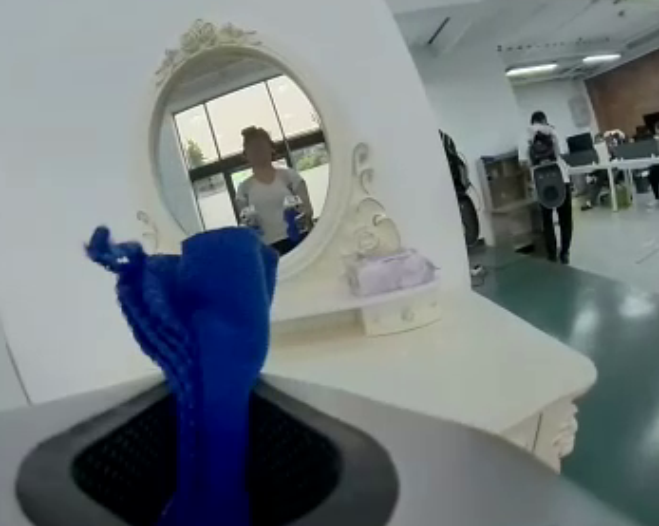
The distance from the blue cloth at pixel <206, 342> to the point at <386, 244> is 64.3 centimetres.
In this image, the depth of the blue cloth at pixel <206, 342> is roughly 8.2 centimetres.
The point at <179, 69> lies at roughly 55.6 centimetres from the camera.
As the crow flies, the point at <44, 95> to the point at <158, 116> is 46.2 centimetres.
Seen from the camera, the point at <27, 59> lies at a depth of 45.4 centimetres.
